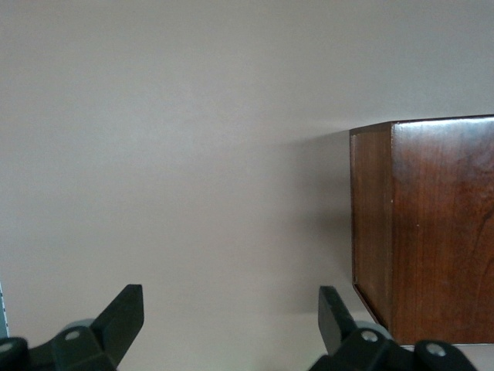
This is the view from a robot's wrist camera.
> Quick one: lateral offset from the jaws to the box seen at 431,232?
0.275 m right
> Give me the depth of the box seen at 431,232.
roughly 0.432 m
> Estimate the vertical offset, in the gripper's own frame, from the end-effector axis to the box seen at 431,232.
0.024 m down
